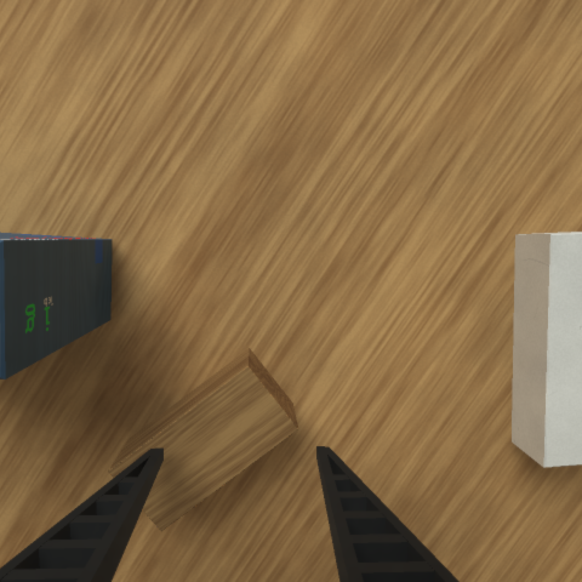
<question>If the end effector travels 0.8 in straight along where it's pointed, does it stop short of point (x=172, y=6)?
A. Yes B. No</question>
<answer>A.</answer>
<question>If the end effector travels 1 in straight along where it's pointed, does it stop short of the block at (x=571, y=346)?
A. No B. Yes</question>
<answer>A.</answer>
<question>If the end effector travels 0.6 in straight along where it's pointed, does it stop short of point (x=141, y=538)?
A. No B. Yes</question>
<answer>B.</answer>
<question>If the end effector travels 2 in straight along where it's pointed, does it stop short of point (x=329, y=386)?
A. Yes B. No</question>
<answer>B.</answer>
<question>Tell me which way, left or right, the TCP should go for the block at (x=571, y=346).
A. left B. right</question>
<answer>B.</answer>
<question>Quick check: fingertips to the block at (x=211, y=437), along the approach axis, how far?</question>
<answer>8 mm</answer>
